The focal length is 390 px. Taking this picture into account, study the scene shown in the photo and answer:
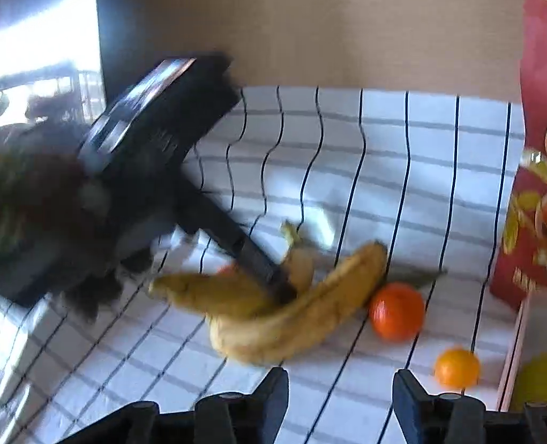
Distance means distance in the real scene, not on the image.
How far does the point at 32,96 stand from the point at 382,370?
20.26 inches

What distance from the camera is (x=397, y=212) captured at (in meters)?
0.359

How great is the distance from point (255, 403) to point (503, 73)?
0.334 metres

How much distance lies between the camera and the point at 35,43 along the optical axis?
1.296 ft

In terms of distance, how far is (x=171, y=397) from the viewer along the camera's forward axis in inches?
11.42

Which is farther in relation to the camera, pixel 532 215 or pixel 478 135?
pixel 478 135

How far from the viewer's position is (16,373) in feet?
1.051

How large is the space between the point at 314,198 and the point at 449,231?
0.427 feet

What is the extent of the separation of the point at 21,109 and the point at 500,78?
576mm

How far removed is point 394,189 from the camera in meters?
0.369

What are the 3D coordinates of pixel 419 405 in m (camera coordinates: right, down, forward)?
(0.035, 0.045, 0.086)

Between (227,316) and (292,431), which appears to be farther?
(227,316)

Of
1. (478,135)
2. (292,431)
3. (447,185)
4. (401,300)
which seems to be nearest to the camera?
(292,431)

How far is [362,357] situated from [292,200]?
0.168m

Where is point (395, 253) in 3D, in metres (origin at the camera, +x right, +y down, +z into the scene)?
(0.111, 0.028, 0.354)

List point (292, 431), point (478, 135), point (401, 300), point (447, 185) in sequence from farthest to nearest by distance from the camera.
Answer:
point (447, 185) > point (478, 135) > point (401, 300) > point (292, 431)

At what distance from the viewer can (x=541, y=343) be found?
0.231 meters

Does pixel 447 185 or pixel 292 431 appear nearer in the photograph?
pixel 292 431

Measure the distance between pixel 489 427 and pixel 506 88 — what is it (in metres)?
0.319

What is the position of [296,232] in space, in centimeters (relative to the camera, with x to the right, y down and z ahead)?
(2.2, 1.0, 38.5)

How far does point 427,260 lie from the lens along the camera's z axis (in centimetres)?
34.4

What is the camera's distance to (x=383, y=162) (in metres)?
0.391

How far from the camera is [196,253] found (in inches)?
17.07
